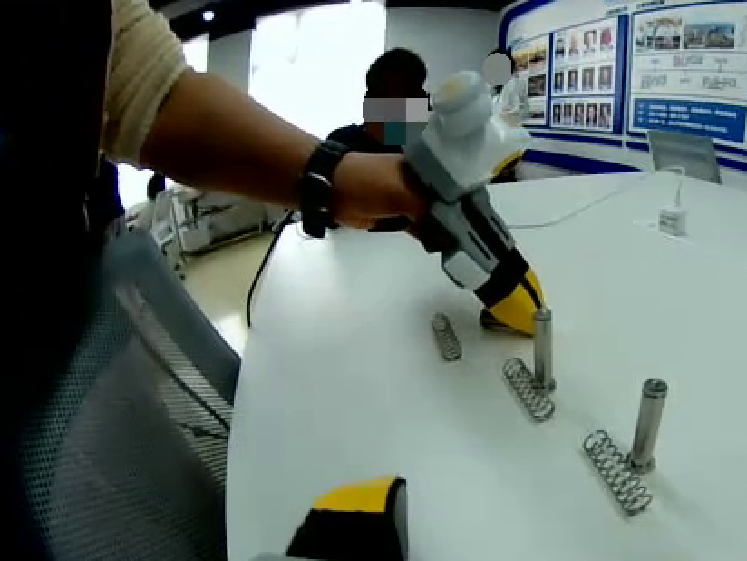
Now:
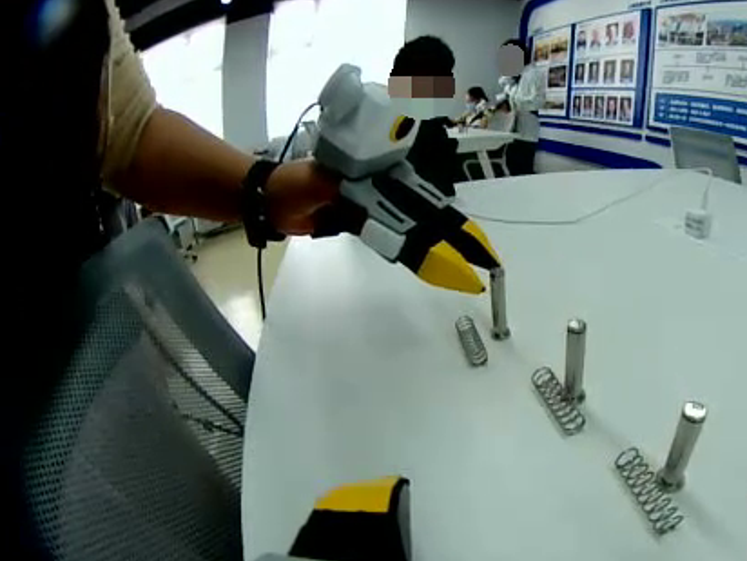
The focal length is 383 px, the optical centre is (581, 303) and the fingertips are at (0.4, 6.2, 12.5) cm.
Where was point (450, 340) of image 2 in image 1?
[426, 337]
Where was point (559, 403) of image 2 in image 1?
[529, 392]
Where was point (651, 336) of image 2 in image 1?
[623, 327]
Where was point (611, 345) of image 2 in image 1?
[586, 336]
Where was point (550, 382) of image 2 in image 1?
[520, 372]
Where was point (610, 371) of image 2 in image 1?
[580, 360]
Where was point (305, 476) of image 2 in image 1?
[294, 476]
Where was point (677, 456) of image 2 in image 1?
[643, 436]
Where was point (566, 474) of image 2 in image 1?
[537, 461]
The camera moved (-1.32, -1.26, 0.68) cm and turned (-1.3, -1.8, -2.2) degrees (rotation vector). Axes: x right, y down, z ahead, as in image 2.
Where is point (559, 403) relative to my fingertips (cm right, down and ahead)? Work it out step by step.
Match in image 1: (529, 392)
Lens distortion: small
Without the rotation = (529, 392) rotated by (1.3, 1.8, 2.2) degrees = (538, 381)
Shift in y = 381 - 403 = -22 px
Pixels from centre = 381 - 303 = 78 px
Depth = (focal length · move down - pixels from centre · move ahead) / shift = (383 · (-1.26) - 78 · 0.68) / (-22) = (-482.58 - 53.04) / (-22) = -535.62 / (-22) = 24.3 cm
Right of the camera ≈ -1.5 cm
Down from the camera ≈ 6.5 cm
Offset = (right, down, depth) - fingertips = (-1.5, 6.5, 24.3) - (0.4, 6.2, 12.5) = (-1.9, 0.3, 11.8) cm
Is that point where the fingertips would close? no
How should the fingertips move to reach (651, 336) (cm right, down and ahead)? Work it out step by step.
Match in image 1: (623, 327)
Lens distortion: small
Without the rotation = (623, 327) rotated by (1.3, 1.8, 2.2) degrees = (634, 320)
Shift in x = 634 - 651 = -17 px
Pixels from centre = 634 - 581 = 53 px
Depth = (focal length · move right - pixels from centre · move ahead) / shift = (383 · (-1.32) - 53 · 0.68) / (-17) = (-505.56 - 36.04) / (-17) = -541.6 / (-17) = 31.9 cm
Right of the camera = (x - centre x) · depth / focal length = (651 - 581) · 31.9 / 383 = 5.8 cm
Down from the camera = (y - centre y) · depth / focal length = (336 - 303) · 31.9 / 383 = 2.7 cm
Offset = (right, down, depth) - fingertips = (5.8, 2.7, 31.9) - (0.4, 6.2, 12.5) = (5.4, -3.5, 19.4) cm
Is that point where the fingertips would close? no
